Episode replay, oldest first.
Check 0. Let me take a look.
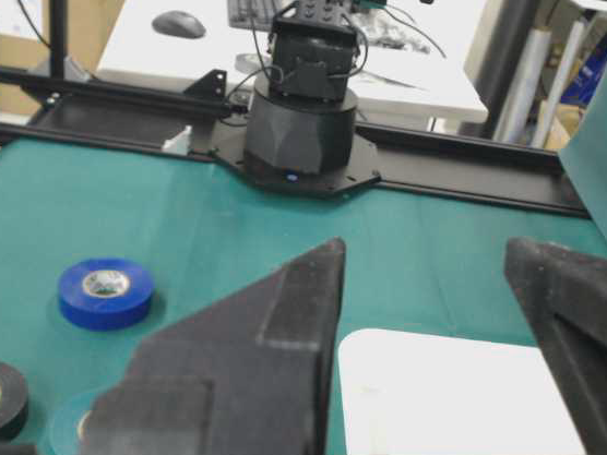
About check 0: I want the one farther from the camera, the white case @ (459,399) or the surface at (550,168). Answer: the surface at (550,168)
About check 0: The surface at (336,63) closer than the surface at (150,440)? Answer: no
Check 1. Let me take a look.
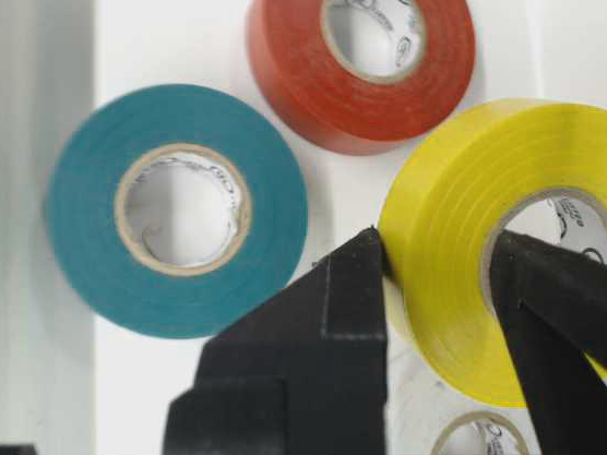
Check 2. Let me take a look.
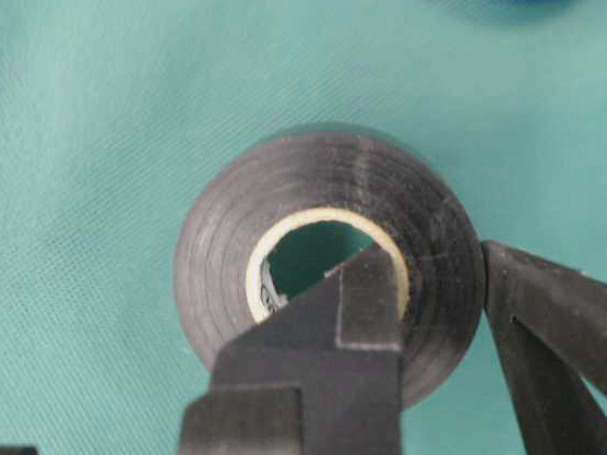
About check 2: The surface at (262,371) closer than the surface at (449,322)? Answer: yes
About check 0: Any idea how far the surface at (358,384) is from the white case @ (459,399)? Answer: 9.1 cm
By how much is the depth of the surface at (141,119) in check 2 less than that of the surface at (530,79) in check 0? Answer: 248.1 cm
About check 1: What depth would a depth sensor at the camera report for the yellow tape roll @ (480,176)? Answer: 15.0 cm
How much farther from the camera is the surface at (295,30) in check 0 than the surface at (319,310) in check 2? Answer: 67.9 cm
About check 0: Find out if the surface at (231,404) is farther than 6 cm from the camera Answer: yes
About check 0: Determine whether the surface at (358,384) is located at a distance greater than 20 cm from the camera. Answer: yes
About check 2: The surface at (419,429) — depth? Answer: 19.5 cm
